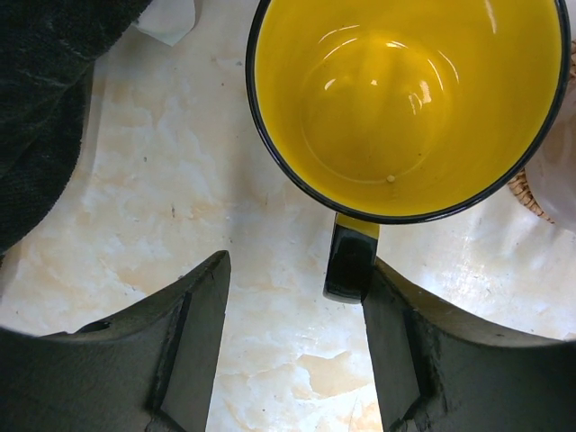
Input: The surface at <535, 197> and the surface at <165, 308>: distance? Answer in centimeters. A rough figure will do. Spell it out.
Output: Seventeen centimetres.
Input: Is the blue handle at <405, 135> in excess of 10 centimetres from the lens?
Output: Blue handle not visible.
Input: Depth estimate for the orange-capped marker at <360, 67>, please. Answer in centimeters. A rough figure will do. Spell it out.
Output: Not in this picture.
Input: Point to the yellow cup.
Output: <405, 100>
